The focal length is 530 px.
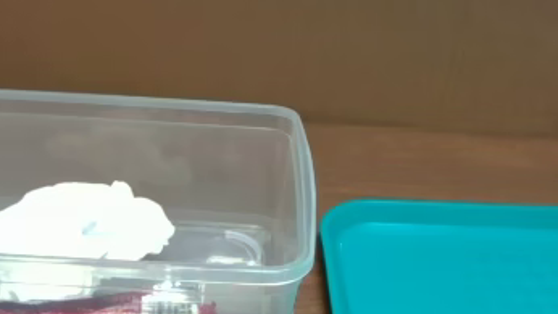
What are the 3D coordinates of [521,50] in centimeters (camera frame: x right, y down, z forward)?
(26.2, -11.4, 58.1)

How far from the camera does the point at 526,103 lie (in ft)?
2.002

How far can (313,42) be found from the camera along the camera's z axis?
1.907 ft

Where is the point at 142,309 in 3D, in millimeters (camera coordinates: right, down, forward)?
(-65, 72, 241)

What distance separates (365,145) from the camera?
0.574m

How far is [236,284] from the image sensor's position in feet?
0.696

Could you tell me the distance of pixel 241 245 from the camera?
38.7 cm

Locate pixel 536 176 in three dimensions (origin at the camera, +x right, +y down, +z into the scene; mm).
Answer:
(259, 20, 537)

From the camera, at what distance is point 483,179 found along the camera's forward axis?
52.5 centimetres

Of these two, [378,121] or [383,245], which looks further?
[378,121]

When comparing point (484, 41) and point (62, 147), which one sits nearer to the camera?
point (62, 147)

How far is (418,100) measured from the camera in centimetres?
61.0

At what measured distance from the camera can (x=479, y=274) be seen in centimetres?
38.6

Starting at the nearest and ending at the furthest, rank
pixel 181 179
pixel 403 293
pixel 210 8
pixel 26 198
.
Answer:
pixel 26 198 < pixel 403 293 < pixel 181 179 < pixel 210 8

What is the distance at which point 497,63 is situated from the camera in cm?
58.8

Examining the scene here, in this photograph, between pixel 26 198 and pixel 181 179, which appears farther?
pixel 181 179

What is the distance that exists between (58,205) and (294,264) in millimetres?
172

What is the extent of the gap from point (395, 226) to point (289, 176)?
14.5 centimetres

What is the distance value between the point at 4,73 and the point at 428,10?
0.484m

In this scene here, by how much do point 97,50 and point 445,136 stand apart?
40.9 cm

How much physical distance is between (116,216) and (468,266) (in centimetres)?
25.7

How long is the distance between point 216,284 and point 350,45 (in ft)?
1.383

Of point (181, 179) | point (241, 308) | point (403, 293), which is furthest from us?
point (181, 179)
